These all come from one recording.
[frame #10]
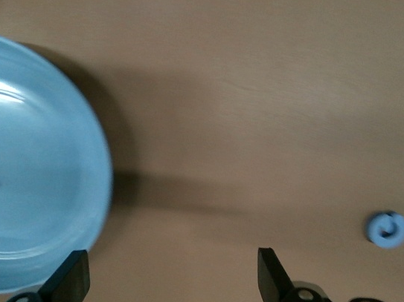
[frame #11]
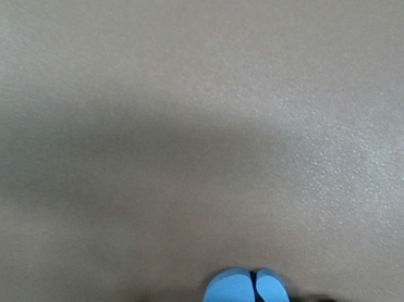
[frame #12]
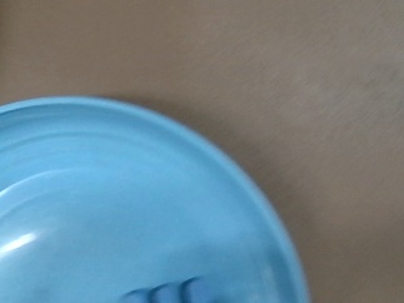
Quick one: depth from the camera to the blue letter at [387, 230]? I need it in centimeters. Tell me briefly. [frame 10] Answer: 25.0 centimetres from the camera.
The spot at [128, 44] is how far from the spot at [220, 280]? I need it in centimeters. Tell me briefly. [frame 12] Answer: Approximately 11.5 centimetres.
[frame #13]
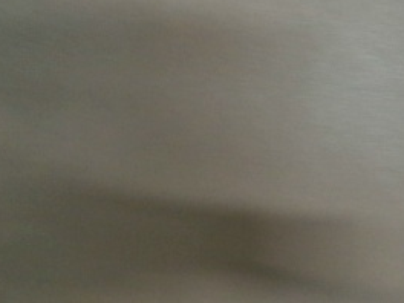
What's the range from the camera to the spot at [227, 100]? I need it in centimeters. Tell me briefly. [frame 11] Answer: Estimated at 14.9 centimetres.
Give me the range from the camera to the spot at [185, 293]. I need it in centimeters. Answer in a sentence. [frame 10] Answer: I'd estimate 25.9 centimetres.
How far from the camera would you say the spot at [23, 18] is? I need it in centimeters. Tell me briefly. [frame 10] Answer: Estimated at 20.6 centimetres.
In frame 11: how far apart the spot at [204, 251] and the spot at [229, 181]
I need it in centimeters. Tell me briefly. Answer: About 2.6 centimetres.
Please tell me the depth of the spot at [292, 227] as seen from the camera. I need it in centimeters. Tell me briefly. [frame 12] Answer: Around 22.0 centimetres.
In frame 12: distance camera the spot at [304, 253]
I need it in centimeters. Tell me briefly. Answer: Looks like 21.9 centimetres.
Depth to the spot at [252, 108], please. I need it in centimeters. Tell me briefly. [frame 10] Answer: Approximately 22.9 centimetres.
